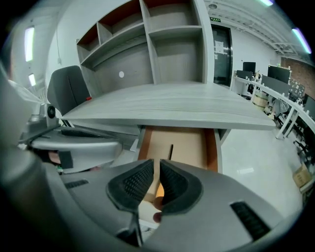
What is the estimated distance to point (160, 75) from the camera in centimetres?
42.5

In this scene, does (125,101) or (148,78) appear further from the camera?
(148,78)

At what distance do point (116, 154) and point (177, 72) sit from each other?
50.5 centimetres

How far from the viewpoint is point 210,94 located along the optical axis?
16.1 cm

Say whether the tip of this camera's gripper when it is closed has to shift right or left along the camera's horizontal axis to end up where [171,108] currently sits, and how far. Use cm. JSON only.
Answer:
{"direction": "right", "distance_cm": 3.0}

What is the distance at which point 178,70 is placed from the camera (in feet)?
1.256

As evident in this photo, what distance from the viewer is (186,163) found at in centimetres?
17.3

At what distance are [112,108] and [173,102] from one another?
15.1 centimetres

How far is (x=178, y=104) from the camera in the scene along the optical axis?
0.128 m

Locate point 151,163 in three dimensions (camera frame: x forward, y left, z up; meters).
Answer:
(0.098, 0.008, -0.055)

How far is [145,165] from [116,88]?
27.44 inches

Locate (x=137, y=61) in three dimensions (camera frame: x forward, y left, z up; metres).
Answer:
(0.402, 0.130, 0.429)

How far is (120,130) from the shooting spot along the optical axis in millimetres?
210

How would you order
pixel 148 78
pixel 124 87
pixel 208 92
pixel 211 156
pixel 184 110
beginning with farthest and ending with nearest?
pixel 124 87
pixel 148 78
pixel 208 92
pixel 211 156
pixel 184 110

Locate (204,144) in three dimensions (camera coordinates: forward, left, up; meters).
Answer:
(0.190, -0.139, -0.058)

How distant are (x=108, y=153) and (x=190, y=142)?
199 millimetres

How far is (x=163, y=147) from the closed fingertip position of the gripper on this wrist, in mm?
105

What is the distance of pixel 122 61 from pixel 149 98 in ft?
1.696

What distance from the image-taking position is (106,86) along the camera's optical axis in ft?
1.862

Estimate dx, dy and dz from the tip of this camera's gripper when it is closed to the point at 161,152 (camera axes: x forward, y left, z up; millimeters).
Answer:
(94, -20, -24)

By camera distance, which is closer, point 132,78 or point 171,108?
point 171,108

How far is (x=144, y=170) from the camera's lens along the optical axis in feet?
0.265

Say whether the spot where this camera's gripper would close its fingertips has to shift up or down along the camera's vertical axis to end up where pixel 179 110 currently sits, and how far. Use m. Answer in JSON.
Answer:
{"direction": "up", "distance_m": 0.075}

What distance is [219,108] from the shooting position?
0.328ft

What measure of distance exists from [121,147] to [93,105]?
33.0cm

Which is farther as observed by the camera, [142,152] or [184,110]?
[142,152]

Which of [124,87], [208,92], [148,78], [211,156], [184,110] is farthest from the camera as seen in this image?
[124,87]
